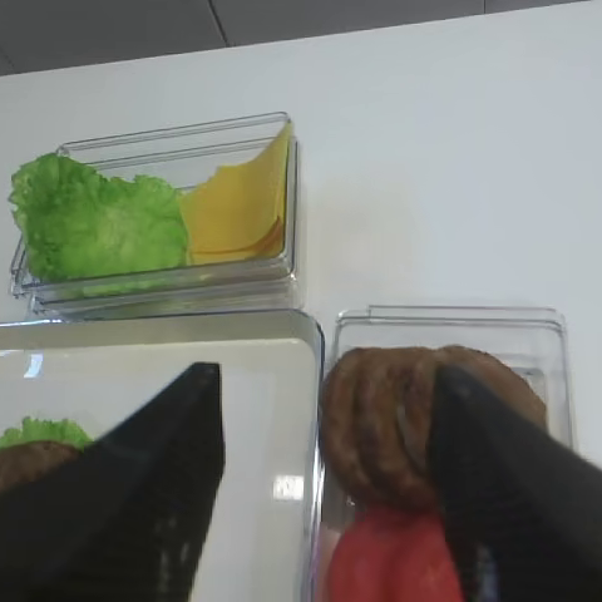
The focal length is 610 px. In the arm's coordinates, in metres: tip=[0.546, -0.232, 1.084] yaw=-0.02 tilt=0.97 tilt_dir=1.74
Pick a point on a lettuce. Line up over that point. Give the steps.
Lettuce: at (93, 220)
Where the gripper would land: (448, 574)
Error right in the picture ≈ -0.243 m
Error up in the picture ≈ 0.249 m
Picture right, in the arm's axes = (cos(yaw), sin(yaw)) = (cos(-0.02), sin(-0.02)) = (1.000, -0.020)
Picture up, in the arm's axes = (-sin(yaw), cos(yaw)) = (0.020, 1.000)
Move = error right × picture right + error up × picture up = -0.243 × (1.000, -0.020) + 0.249 × (0.020, 1.000) = (-0.238, 0.254) m
Target = tip + move = (0.546, -0.232) + (-0.238, 0.254) = (0.308, 0.022) m
Distance to move = √((-0.238)² + 0.254²) = 0.348 m
Already lined up (within 0.02 m)? 0.348 ≥ 0.02, so no
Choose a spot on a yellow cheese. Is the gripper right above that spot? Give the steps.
Yellow cheese: at (237, 206)
Where the gripper would land: (448, 574)
Error right in the picture ≈ -0.126 m
Error up in the picture ≈ 0.246 m
Picture right, in the arm's axes = (cos(yaw), sin(yaw)) = (cos(-0.02), sin(-0.02)) = (1.000, -0.020)
Picture up, in the arm's axes = (-sin(yaw), cos(yaw)) = (0.020, 1.000)
Move = error right × picture right + error up × picture up = -0.126 × (1.000, -0.020) + 0.246 × (0.020, 1.000) = (-0.121, 0.249) m
Target = tip + move = (0.546, -0.232) + (-0.121, 0.249) = (0.425, 0.017) m
Distance to move = √((-0.121)² + 0.249²) = 0.277 m
Lined up (within 0.02 m)? 0.277 ≥ 0.02, so no
